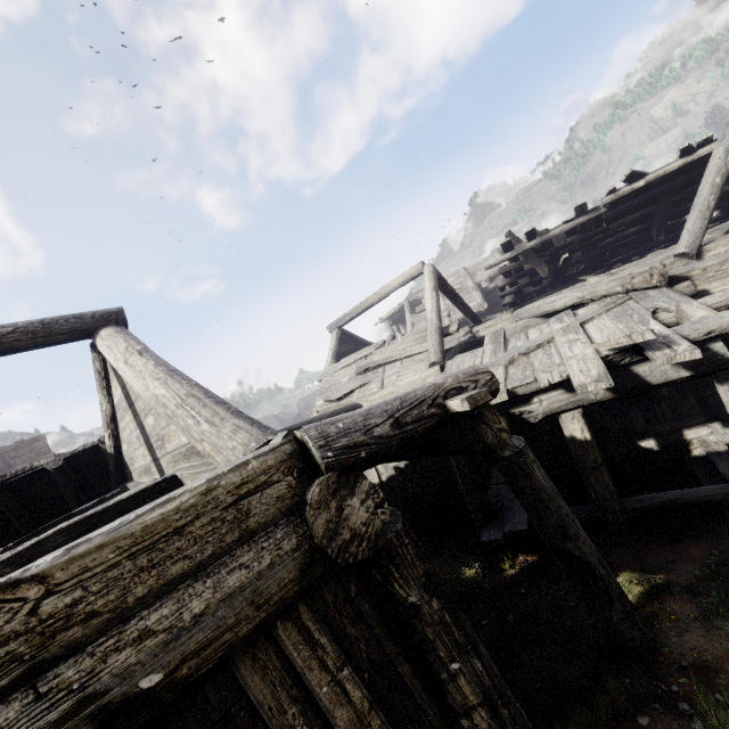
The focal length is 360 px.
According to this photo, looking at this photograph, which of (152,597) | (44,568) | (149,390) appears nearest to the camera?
(44,568)

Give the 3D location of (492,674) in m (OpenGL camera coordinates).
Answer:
(0.91, -2.20, -2.59)

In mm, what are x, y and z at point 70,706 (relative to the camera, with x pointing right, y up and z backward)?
(-1161, -1350, -1438)

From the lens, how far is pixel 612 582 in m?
3.92

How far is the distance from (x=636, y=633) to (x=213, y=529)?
4604 millimetres

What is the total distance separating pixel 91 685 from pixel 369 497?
154 centimetres

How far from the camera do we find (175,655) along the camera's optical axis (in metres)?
1.66

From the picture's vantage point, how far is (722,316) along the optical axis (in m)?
5.29

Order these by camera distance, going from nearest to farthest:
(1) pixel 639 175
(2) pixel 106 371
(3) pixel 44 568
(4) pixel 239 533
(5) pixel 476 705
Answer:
1. (3) pixel 44 568
2. (4) pixel 239 533
3. (5) pixel 476 705
4. (2) pixel 106 371
5. (1) pixel 639 175

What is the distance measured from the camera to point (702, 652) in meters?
3.68

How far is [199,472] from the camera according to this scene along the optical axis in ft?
10.6

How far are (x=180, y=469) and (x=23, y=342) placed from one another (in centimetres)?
349

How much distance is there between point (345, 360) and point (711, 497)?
9698 millimetres

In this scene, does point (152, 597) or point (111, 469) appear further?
point (111, 469)

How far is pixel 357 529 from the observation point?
2.30m

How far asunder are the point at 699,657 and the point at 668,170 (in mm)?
12366

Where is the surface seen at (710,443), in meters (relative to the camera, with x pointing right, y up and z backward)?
(6.89, -1.58, -7.26)

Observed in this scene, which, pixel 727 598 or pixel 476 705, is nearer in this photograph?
pixel 476 705

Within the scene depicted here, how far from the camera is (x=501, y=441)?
3.97 metres

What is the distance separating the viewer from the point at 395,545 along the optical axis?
2467mm

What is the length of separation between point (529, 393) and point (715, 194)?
24.8 ft

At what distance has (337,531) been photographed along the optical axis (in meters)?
2.22

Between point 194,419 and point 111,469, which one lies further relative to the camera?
point 111,469
